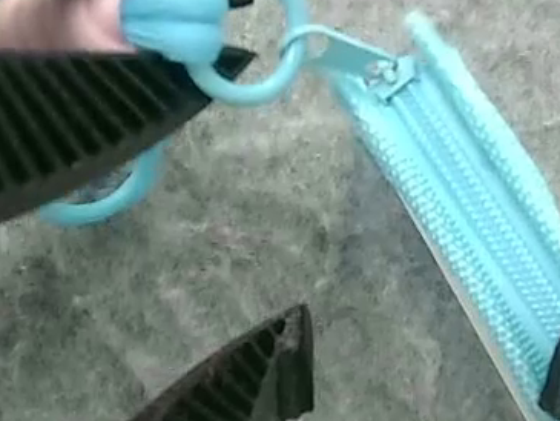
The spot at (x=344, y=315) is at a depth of 22 cm.
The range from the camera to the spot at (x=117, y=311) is 20 cm.
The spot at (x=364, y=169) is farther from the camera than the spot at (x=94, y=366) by 4 cm.
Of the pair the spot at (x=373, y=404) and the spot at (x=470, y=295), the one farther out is the spot at (x=373, y=404).
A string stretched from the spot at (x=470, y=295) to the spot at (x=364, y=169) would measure 9 cm.
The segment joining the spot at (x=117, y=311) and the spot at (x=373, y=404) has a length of 8 cm.
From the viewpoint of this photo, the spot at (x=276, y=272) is 22 cm away.
